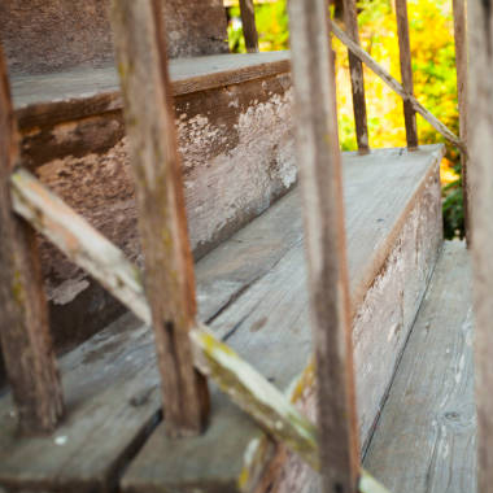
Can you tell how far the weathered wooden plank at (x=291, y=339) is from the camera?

Estimated at 1.72m.

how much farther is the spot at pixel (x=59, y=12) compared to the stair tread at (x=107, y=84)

I'd say 0.38m.

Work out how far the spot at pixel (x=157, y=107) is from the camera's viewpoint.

Around 1.39m.

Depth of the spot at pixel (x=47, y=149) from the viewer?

Close to 1.66m.

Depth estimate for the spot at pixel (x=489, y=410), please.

About 1.44m.

